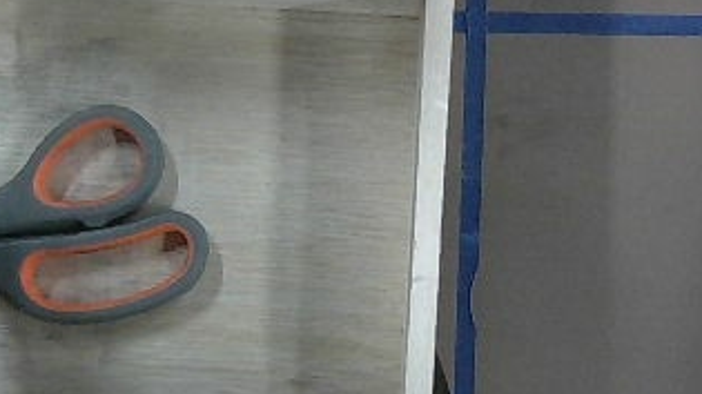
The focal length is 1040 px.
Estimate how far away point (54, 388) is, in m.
0.391
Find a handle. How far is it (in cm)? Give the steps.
Position in the image: (92, 277)
Edges: (59, 236), (73, 322)
Apparent size = √((73 − 59)² + (322 − 236)²) = 87 px
True size ≈ 3.2 cm
Depth = focal length × true size ÷ apparent size = 1040 × 3.2 ÷ 87 = 38.3 cm
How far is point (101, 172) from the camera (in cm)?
38.5
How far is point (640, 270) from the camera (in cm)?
51.6
